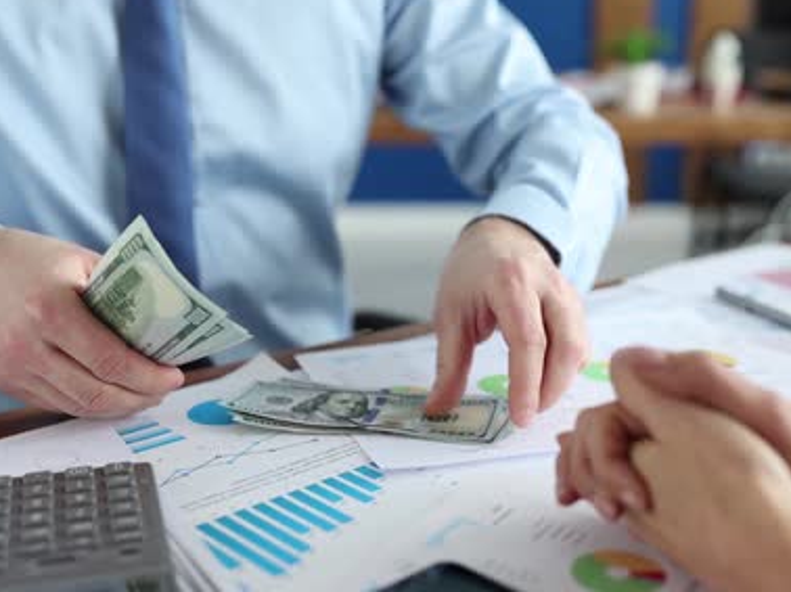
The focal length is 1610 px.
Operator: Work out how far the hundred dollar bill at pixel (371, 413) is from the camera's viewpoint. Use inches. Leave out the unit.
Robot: 34.3
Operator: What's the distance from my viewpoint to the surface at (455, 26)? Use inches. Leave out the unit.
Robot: 48.4
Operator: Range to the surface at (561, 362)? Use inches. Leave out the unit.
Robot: 34.1
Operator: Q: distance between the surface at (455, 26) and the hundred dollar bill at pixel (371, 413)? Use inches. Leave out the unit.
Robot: 17.6
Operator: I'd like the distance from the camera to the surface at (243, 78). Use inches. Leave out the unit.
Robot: 45.0
